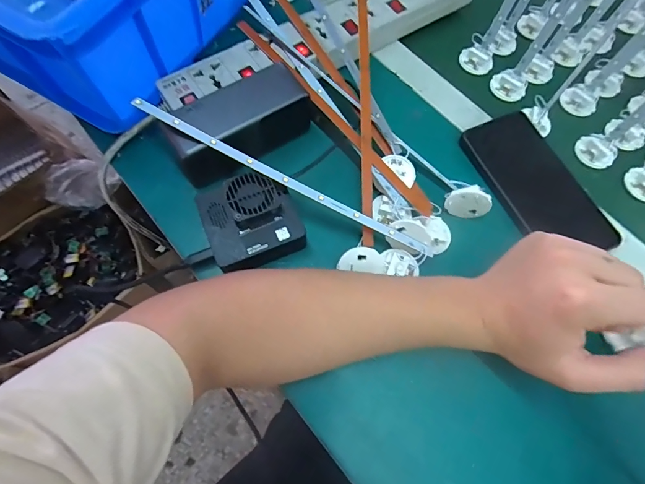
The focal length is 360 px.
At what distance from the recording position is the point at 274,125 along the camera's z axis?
1.092 feet

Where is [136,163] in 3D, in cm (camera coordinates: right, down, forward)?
(-18.9, -8.0, 36.6)

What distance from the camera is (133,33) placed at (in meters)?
0.310

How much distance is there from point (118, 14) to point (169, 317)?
245 mm

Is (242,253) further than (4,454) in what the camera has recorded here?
Yes

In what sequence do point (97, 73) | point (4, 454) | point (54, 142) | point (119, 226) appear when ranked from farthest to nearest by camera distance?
point (119, 226), point (54, 142), point (97, 73), point (4, 454)

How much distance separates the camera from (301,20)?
0.378m

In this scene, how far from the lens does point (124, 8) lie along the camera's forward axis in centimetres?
28.8

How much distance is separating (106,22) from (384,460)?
0.398 m

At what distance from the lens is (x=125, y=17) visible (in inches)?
11.56

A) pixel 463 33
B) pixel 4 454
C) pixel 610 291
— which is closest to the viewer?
pixel 4 454

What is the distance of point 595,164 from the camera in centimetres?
37.8

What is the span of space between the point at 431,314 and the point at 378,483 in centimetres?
13.0

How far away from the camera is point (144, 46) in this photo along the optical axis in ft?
1.081

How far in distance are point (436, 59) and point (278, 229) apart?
0.968 ft

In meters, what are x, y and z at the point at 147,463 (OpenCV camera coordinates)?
(-0.090, 0.114, 0.186)

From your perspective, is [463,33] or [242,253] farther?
[463,33]

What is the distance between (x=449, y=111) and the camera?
1.275 ft

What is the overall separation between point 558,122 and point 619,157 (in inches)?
2.83

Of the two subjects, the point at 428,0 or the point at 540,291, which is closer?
the point at 540,291

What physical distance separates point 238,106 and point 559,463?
1.248 feet

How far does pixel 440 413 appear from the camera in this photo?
27.6cm

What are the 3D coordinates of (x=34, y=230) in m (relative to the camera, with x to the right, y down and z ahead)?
(-0.704, -0.028, 0.883)
